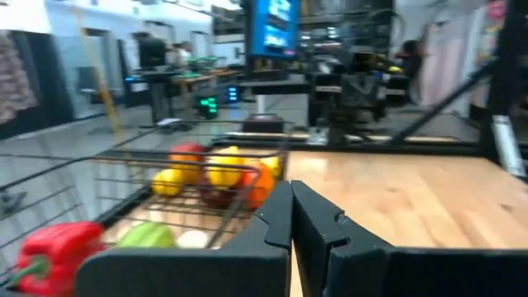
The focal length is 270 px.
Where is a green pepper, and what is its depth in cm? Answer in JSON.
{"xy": [151, 234], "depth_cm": 29.6}
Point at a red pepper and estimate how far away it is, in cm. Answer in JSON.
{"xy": [58, 247], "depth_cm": 27.0}
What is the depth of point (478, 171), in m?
0.615
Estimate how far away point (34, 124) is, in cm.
389.8
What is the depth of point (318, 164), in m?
0.696
